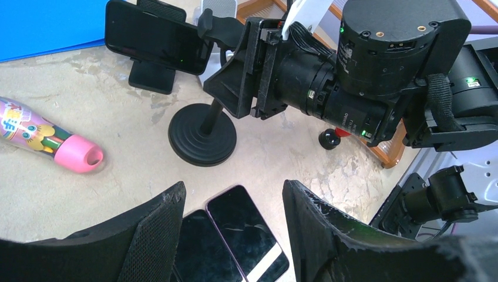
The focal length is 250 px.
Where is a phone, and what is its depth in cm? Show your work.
Location: (160, 40)
Opposite edges: (148, 60), (162, 17)
Apparent size = √((162 - 148)² + (60 - 17)²) = 45 px
True size ≈ 6.9 cm
Depth = focal length · true size / apparent size = 250 · 6.9 / 45 = 38.3 cm
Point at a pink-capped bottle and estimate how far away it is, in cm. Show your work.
Location: (32, 133)
Opposite edges: (39, 153), (53, 124)
Apparent size = √((53 - 39)² + (153 - 124)²) = 32 px
True size ≈ 3.8 cm
Depth = focal length · true size / apparent size = 250 · 3.8 / 32 = 29.7 cm
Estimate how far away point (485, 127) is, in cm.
17.9
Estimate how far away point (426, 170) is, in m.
0.617
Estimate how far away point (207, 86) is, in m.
0.305
